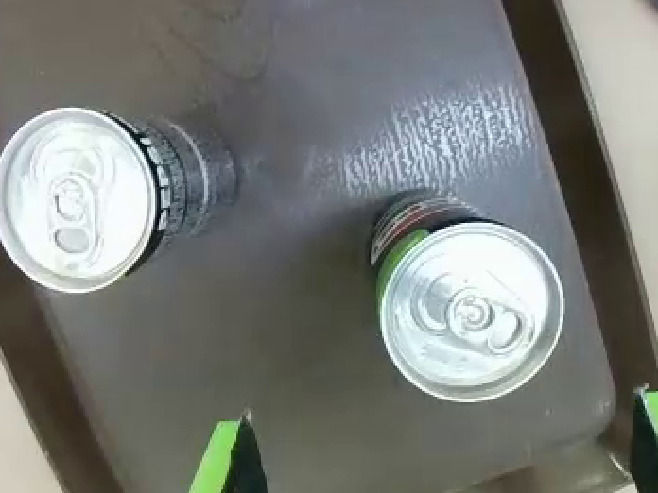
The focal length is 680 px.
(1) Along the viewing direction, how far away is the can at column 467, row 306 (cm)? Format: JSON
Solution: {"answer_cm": 18.5}
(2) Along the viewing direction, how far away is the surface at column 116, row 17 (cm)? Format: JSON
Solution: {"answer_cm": 28.9}
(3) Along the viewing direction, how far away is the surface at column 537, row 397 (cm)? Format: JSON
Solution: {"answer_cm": 31.2}
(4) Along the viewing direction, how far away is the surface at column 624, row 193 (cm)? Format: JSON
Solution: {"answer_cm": 29.6}
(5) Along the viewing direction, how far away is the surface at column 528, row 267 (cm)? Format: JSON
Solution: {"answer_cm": 18.4}
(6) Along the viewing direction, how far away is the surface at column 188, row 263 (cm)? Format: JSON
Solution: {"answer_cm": 30.6}
